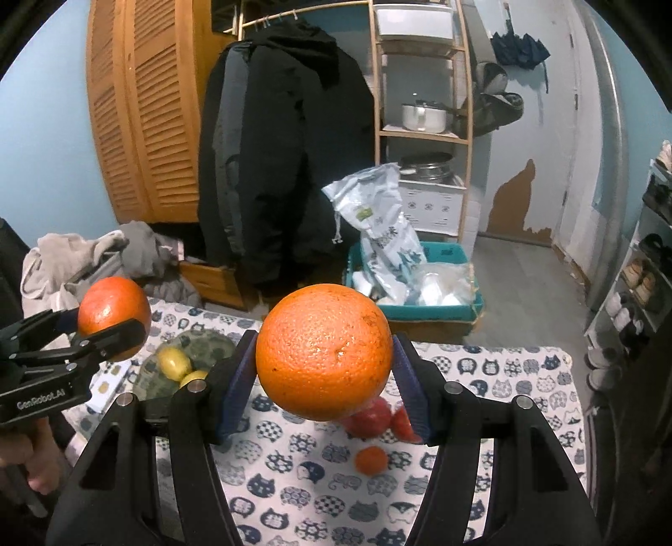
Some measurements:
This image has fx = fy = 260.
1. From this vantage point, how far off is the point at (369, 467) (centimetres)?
27.7 cm.
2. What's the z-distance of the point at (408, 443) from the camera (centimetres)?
32.4 cm.
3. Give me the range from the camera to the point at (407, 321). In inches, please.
23.6 in.
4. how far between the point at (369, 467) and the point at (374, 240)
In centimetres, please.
48.5 cm.
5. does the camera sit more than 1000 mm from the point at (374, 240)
Nope.
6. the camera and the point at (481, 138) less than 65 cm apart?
Nope.
